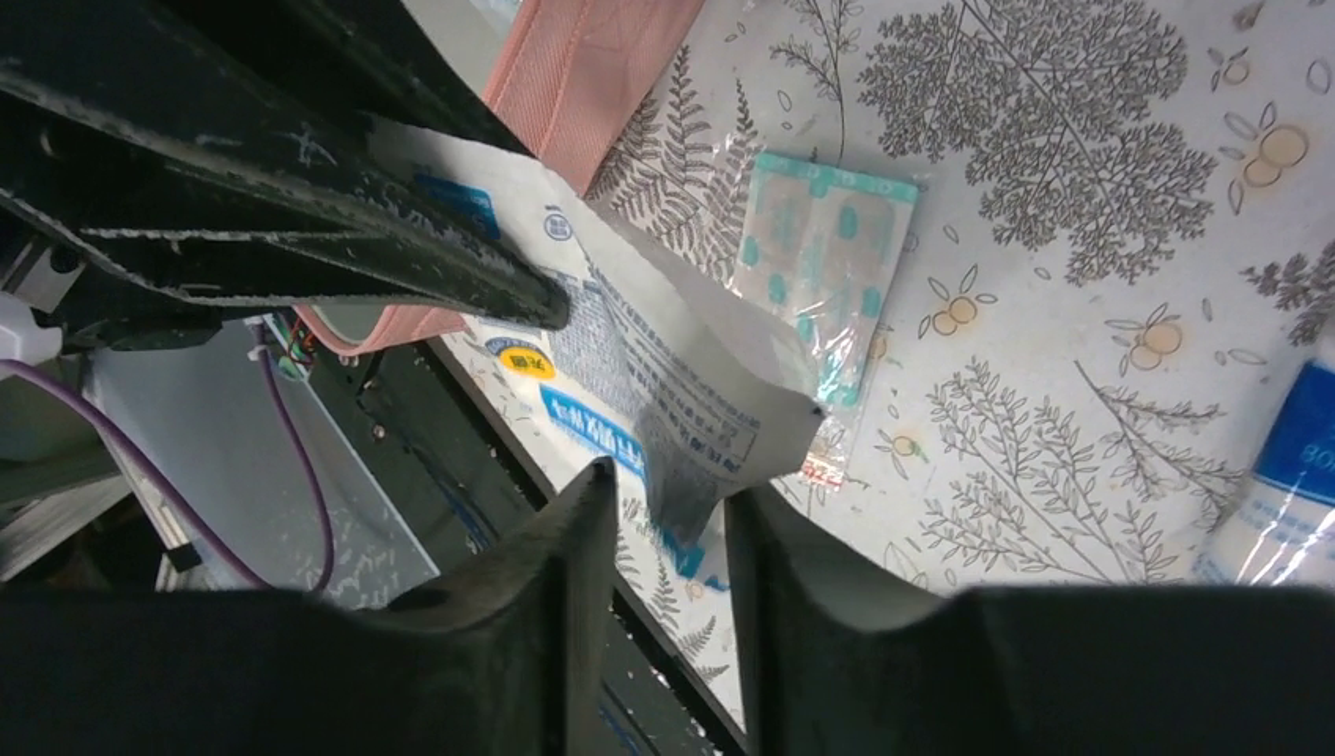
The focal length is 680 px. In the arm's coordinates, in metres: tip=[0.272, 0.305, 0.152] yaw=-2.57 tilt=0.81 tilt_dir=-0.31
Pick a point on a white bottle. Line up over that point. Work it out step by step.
White bottle: pixel (1272, 544)
Where the gripper would land: (881, 345)
Offset right in the picture ≈ 0.123 m
Offset up in the picture ≈ -0.036 m
Picture right, in the arm's axes = (cos(yaw), sin(yaw)) = (cos(-2.57), sin(-2.57)) = (-0.841, -0.541)
Picture up, in the arm's axes = (-sin(yaw), cos(yaw)) = (0.541, -0.841)
Move = offset right * picture right + offset up * picture up = 0.123 * (-0.841, -0.541) + (-0.036) * (0.541, -0.841) = (-0.123, -0.036) m
Target = tip + move = (0.272, 0.305) + (-0.123, -0.036) = (0.149, 0.269) m
Distance to move = sqrt((-0.123)^2 + (-0.036)^2) = 0.128 m
Lined up already (within 0.02 m)? 0.128 >= 0.02, so no
